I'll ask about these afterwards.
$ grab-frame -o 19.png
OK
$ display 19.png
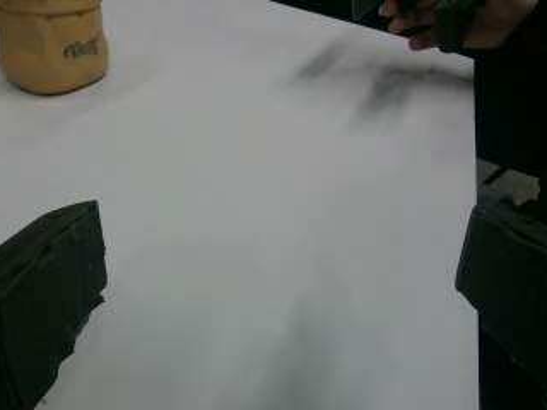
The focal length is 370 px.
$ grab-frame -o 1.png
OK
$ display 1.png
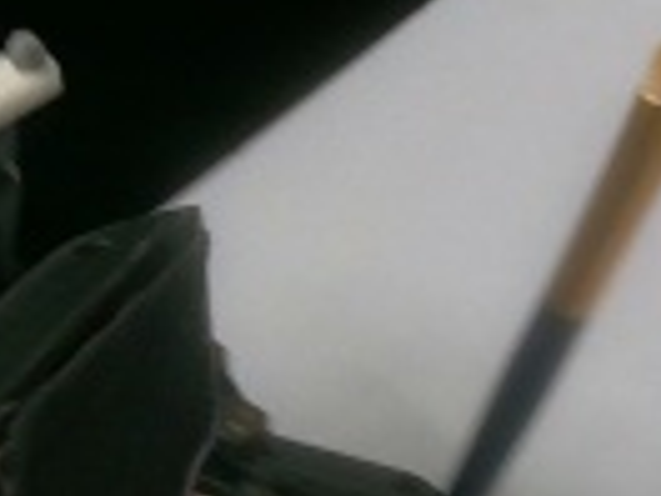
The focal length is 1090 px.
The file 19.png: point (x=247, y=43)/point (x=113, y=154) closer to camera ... point (x=113, y=154)
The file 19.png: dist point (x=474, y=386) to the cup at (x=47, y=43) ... 33 cm
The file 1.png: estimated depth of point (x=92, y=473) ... 8 cm
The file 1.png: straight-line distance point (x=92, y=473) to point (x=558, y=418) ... 27 cm
